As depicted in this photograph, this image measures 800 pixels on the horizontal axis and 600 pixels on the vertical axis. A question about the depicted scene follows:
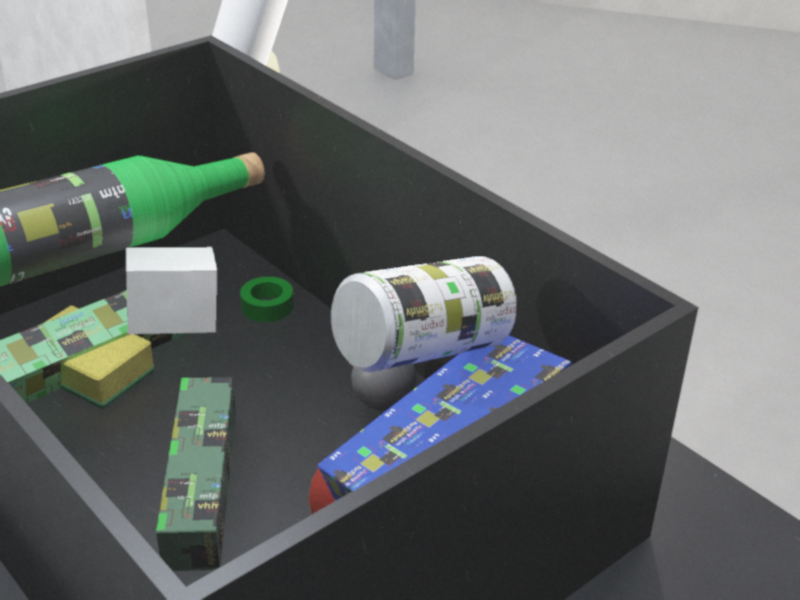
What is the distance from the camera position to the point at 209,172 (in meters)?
1.03

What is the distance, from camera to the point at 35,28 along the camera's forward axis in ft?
7.87

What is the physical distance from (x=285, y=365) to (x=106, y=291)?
0.728ft

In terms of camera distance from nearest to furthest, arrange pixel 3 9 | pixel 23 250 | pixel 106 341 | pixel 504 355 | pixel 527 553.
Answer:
pixel 527 553 → pixel 504 355 → pixel 23 250 → pixel 106 341 → pixel 3 9

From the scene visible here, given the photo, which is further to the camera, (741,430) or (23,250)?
(741,430)

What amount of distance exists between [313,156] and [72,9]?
4.538ft

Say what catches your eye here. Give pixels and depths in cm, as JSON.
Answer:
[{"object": "can", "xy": [422, 312], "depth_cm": 73.6}, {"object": "box", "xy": [197, 476], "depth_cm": 85.6}]

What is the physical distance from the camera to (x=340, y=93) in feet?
10.14

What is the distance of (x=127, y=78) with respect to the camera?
3.499 feet

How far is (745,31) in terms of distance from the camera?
3520 millimetres

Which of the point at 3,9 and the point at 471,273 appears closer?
the point at 471,273

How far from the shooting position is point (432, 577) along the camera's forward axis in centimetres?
68.0

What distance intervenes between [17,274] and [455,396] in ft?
1.27

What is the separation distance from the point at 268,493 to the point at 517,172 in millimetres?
1936

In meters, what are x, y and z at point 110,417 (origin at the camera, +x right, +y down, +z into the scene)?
(-0.251, 0.102, 0.974)

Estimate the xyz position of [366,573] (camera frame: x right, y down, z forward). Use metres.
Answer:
(-0.019, 0.153, 0.628)

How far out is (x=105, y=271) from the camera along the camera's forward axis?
1153 millimetres

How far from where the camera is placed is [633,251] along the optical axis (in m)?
2.46
